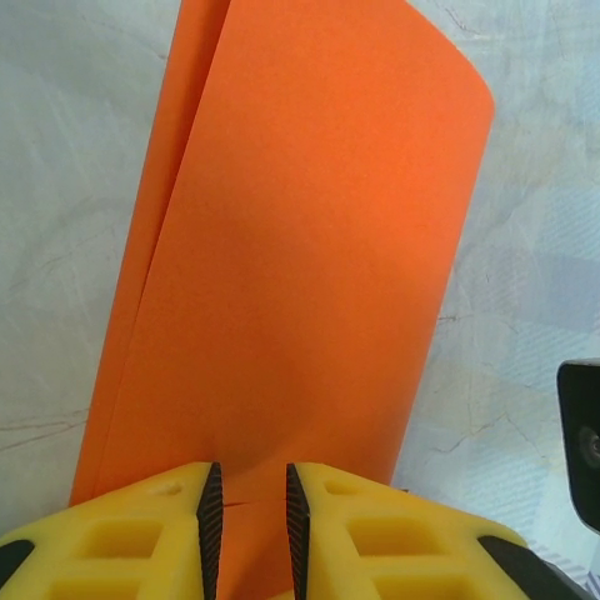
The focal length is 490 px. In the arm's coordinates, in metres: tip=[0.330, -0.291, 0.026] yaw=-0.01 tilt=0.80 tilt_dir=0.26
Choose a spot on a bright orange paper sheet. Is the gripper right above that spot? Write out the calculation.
Bright orange paper sheet: pixel (321, 125)
Spot straight below the gripper: (231, 473)
Error right in the image ≈ 0.023 m
Error up in the image ≈ 0.066 m
Image right, in the arm's axes = (cos(yaw), sin(yaw)) = (cos(-0.01), sin(-0.01)) = (1.000, -0.010)
Image up, in the arm's axes = (-sin(yaw), cos(yaw)) = (0.010, 1.000)
Move = error right × image right + error up × image up = 0.023 × (1.000, -0.010) + 0.066 × (0.010, 1.000) = (0.024, 0.066) m
Target = tip + move = (0.330, -0.291) + (0.024, 0.066) = (0.354, -0.225) m
Length of the move = √(0.024² + 0.066²) = 0.070 m
Lined up (within 0.02 m)? 0.070 ≥ 0.02, so no
